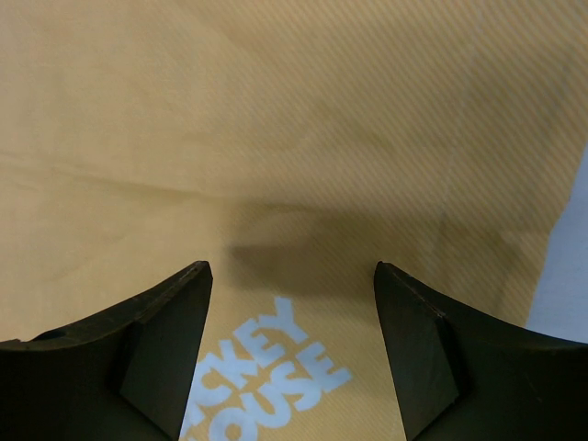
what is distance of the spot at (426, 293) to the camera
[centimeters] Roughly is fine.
10 centimeters.
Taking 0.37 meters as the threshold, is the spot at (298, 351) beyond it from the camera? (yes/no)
No.
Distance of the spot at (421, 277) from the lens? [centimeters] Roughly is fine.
15 centimeters.
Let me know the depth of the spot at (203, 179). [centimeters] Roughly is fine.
15 centimeters.
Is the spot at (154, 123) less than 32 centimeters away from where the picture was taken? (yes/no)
Yes.
